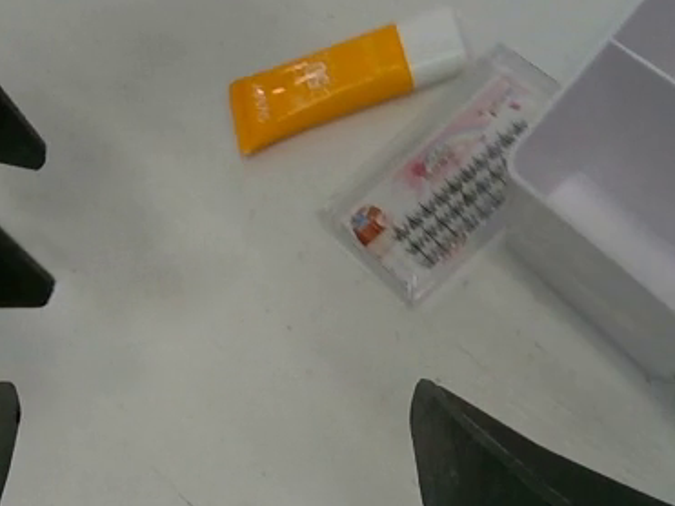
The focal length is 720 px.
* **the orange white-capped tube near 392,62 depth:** 13.2 in
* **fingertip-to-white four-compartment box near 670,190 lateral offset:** right 6.5 in
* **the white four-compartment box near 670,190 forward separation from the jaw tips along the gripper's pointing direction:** 4.9 in
